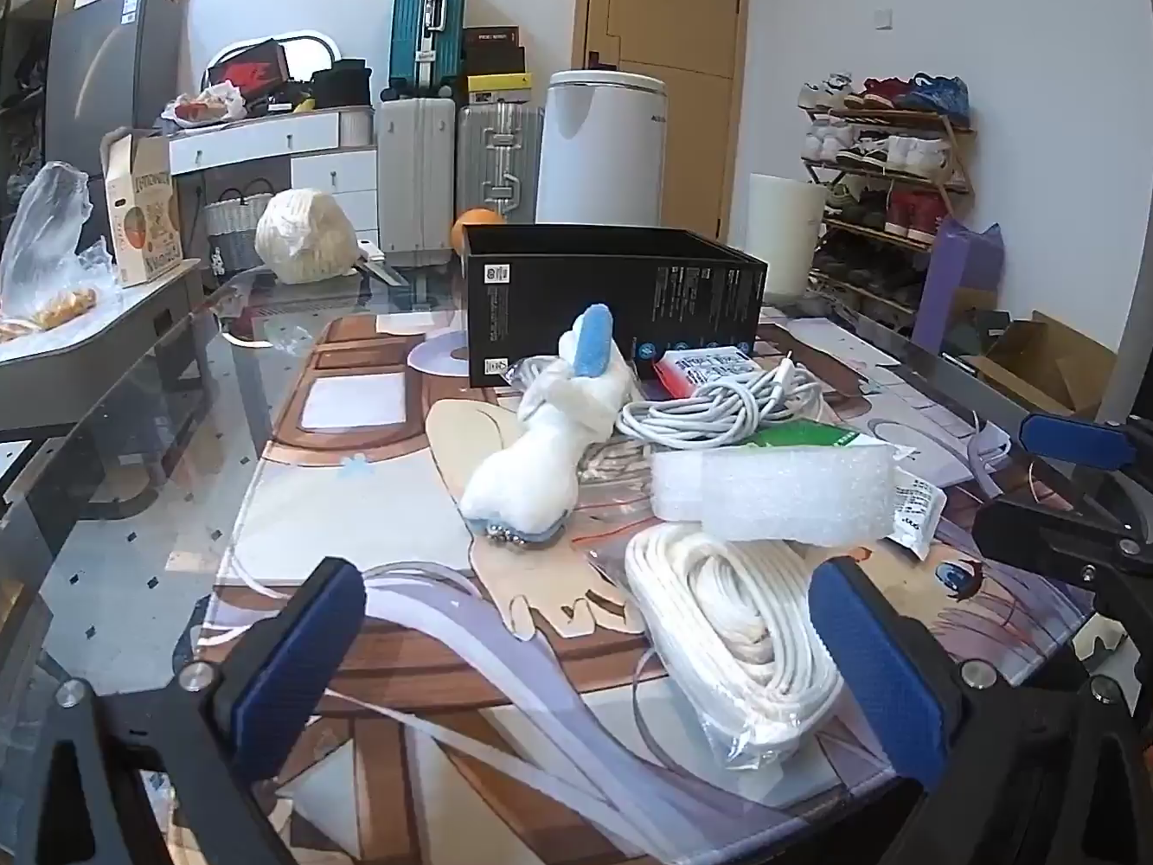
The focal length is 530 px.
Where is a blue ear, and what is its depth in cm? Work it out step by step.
Pixel: (593, 344)
Edges: (589, 376), (599, 304)
Size in pixels = sqrt((599 - 589)**2 + (376 - 304)**2) = 73 px
Physical size ~ 3.1 cm
Depth = focal length * physical size / size in pixels = 530 * 3.1 / 73 = 22.5 cm
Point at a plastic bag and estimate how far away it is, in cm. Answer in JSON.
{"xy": [305, 239], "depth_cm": 45.6}
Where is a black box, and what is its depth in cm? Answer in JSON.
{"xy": [675, 290], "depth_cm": 29.3}
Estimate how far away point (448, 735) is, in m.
0.112
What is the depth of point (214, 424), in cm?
23.6
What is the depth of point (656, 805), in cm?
9.9
